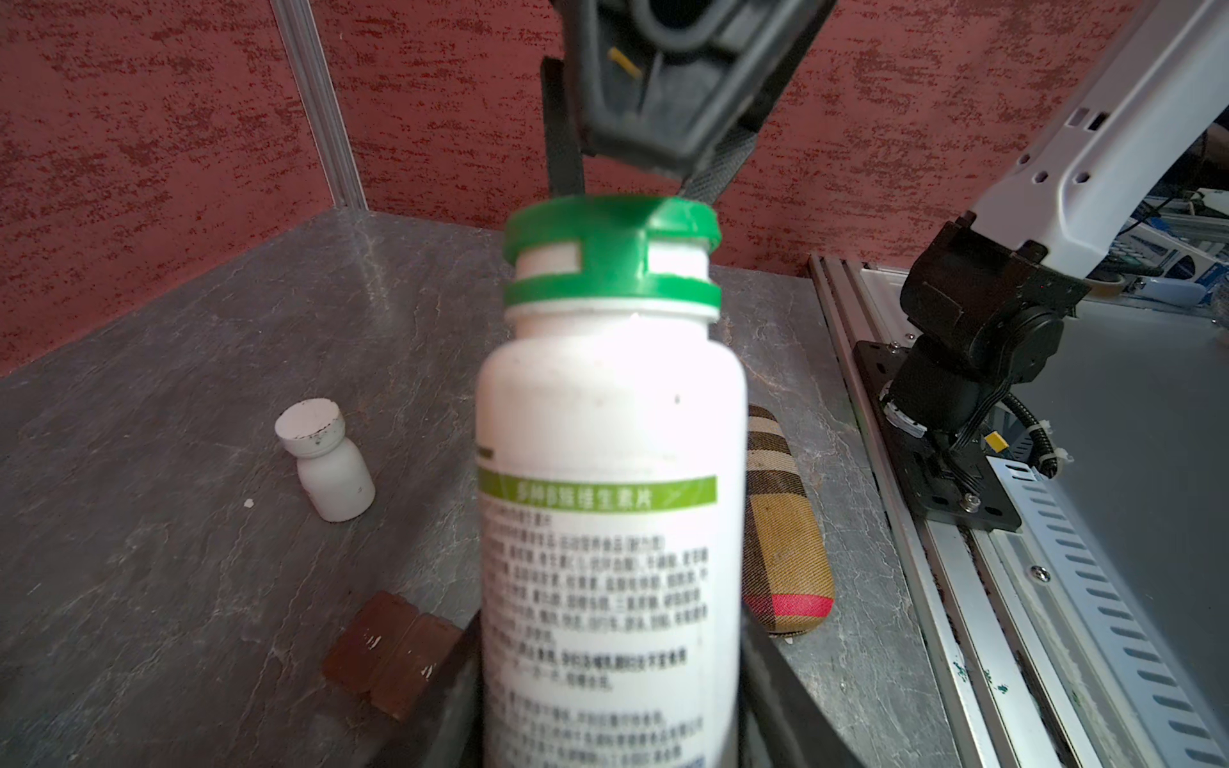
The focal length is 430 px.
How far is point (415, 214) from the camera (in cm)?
71.5
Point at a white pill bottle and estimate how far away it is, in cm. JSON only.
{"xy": [612, 395], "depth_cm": 6.1}
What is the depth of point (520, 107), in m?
0.587
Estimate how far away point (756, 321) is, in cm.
48.7
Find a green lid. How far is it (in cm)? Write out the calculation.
Pixel: (612, 228)
Endpoints: (612, 196), (612, 297)
Size in pixels = 297 - 196 = 101 px
Real size ~ 1.4 cm
Distance = focal length * real size / size in pixels = 430 * 1.4 / 101 = 6.0 cm
